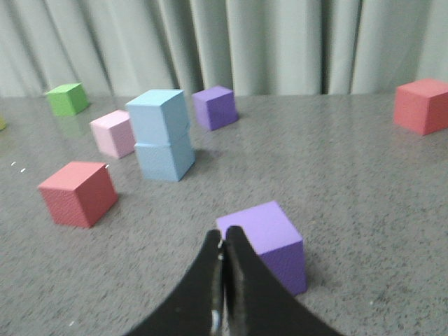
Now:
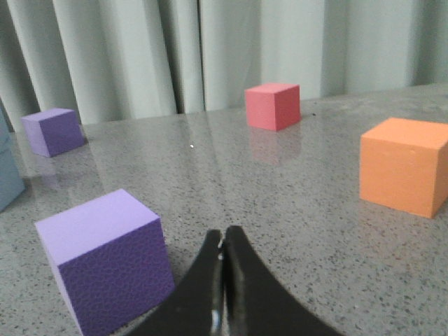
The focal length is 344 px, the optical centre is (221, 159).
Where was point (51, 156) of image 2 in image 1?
[212, 130]
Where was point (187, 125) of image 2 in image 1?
[329, 111]
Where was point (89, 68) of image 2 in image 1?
[246, 46]
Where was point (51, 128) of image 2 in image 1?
[214, 107]
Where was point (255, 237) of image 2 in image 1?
[378, 259]
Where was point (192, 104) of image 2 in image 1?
[338, 84]
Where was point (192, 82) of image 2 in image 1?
[342, 65]
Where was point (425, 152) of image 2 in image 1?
out of view
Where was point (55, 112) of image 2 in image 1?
[218, 92]
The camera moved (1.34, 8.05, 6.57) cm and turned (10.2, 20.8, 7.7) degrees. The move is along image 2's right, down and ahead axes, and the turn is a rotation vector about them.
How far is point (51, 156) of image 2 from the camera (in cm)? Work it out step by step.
Same point in image 1: (212, 130)
Lens distortion: small
Corrected for the turn = (212, 130) rotated by (-10.2, -20.8, -7.7) degrees = (80, 203)
Shift in y = 203 - 156 = 47 px
Pixels from centre = 203 - 159 = 44 px
Depth = (focal length * move down - pixels from centre * move ahead) / shift = (344 * 8.05 - 44 * 6.57) / 47 = (2769.2 - 289.08) / 47 = 2480.12 / 47 = 52.8 cm
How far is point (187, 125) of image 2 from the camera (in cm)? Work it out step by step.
Same point in image 1: (329, 111)
Lens distortion: small
Corrected for the turn = (329, 111) rotated by (-10.2, -20.8, -7.7) degrees = (197, 169)
Shift in y = 169 - 125 = 44 px
Pixels from centre = 169 - 159 = 10 px
Depth = (focal length * move down - pixels from centre * move ahead) / shift = (344 * 8.05 - 10 * 6.57) / 44 = (2769.2 - 65.7) / 44 = 2703.5 / 44 = 61.4 cm
